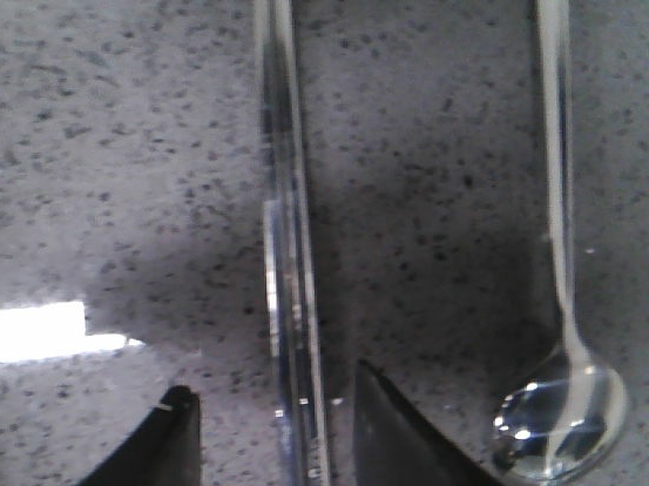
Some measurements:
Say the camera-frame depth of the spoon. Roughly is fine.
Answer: 16 cm
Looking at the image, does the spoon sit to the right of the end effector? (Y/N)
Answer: Y
